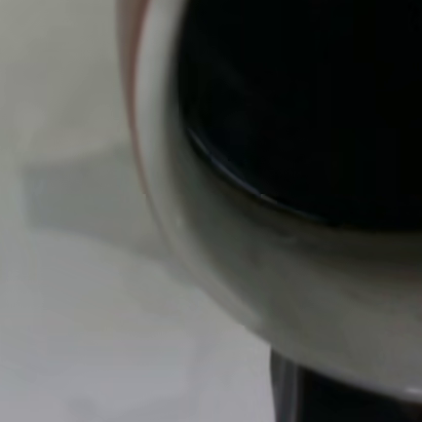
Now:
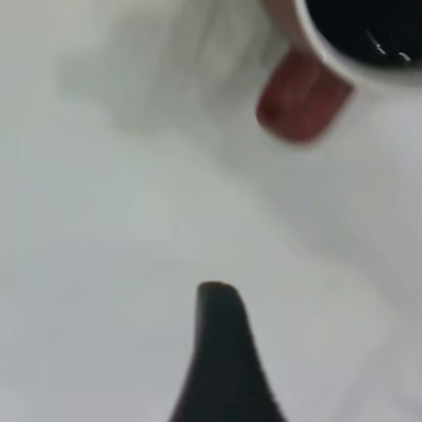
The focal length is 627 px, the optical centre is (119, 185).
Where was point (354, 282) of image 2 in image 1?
out of view
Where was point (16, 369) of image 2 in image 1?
out of view
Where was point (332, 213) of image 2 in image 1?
out of view
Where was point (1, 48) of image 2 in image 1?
out of view
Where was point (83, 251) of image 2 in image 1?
out of view
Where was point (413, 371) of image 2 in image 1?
out of view
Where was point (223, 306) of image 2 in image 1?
on the gripper
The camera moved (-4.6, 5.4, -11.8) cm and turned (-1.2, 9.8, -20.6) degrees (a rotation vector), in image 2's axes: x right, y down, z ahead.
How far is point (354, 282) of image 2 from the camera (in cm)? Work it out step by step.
In image 1: out of view, so can't triangulate
Depth ≈ 34.2 cm
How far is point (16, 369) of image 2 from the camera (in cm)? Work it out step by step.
In image 1: out of view, so can't triangulate
Depth ≈ 40.1 cm
